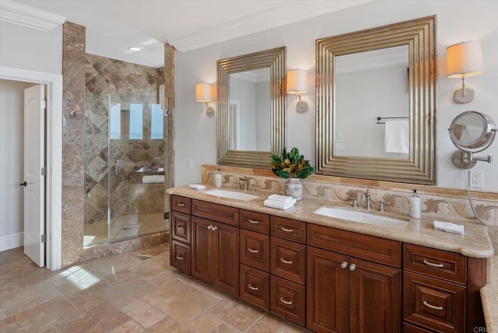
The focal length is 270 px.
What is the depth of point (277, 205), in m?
2.160
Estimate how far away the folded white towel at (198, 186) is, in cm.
299.8
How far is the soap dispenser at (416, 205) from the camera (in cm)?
193.6
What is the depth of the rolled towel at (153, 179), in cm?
426.2
